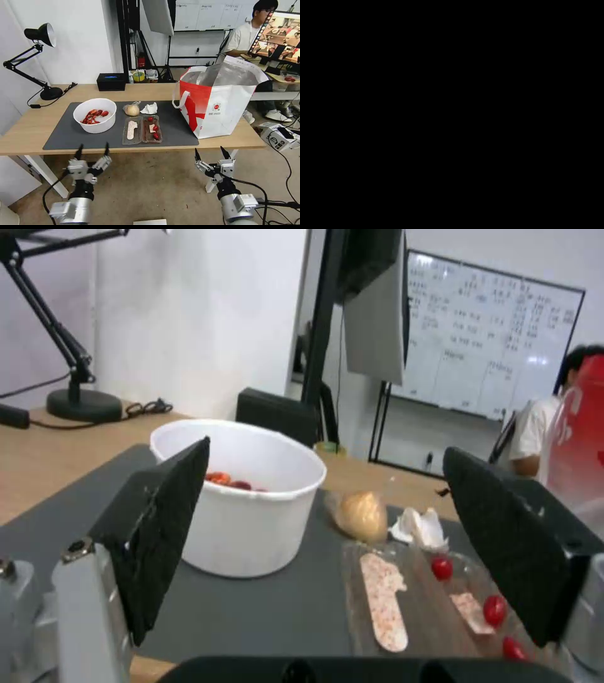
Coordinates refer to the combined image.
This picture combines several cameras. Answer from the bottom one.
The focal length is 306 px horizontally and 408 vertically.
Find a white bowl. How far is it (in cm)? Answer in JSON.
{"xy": [242, 500], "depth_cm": 30.4}
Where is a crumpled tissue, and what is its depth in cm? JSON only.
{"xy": [417, 528], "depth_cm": 51.6}
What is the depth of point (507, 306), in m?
2.736
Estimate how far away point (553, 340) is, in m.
2.793
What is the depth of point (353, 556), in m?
0.429
